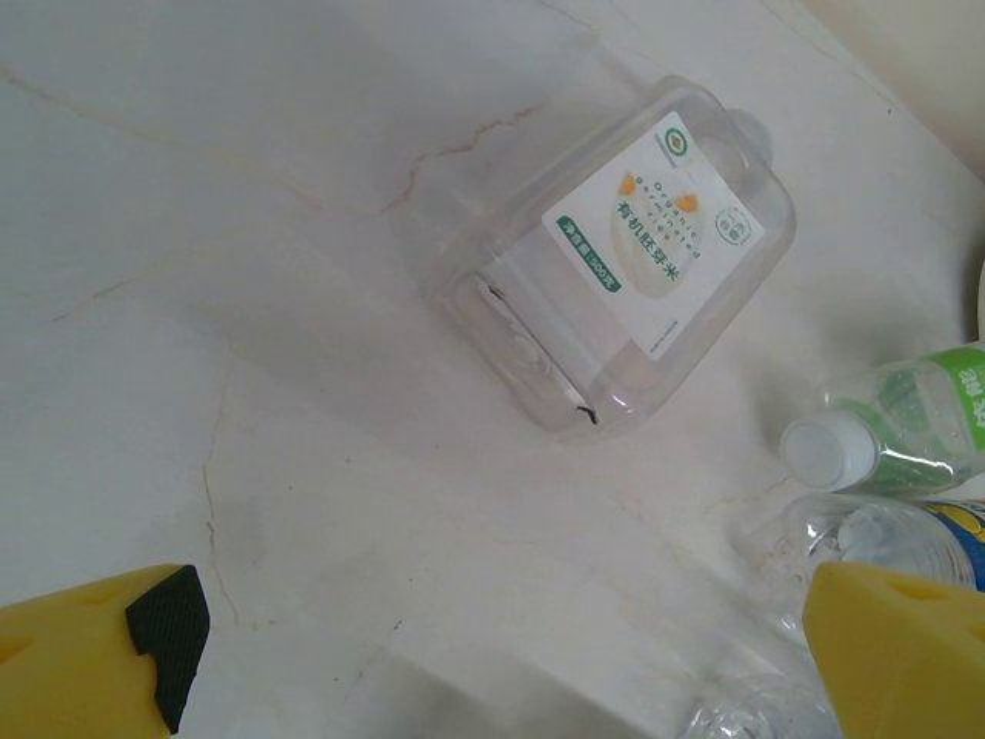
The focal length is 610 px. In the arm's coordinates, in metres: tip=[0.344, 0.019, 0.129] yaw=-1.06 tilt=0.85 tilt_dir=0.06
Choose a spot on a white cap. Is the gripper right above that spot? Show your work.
White cap: at (828, 447)
Spot straight below the gripper: (347, 575)
Gap right in the picture ≈ 0.181 m
Gap up in the picture ≈ 0.045 m
Picture right, in the arm's axes = (cos(yaw), sin(yaw)) = (cos(-1.06), sin(-1.06)) = (0.489, -0.872)
Picture up, in the arm's axes = (-sin(yaw), cos(yaw)) = (0.872, 0.489)
Move = gap right * picture right + gap up * picture up = 0.181 * (0.489, -0.872) + 0.045 * (0.872, 0.489) = (0.128, -0.136) m
Target = tip + move = (0.344, 0.019) + (0.128, -0.136) = (0.472, -0.117) m
Distance to move = sqrt(0.128^2 + (-0.136)^2) = 0.187 m
Lined up (within 0.02 m)? 0.187 >= 0.02, so no
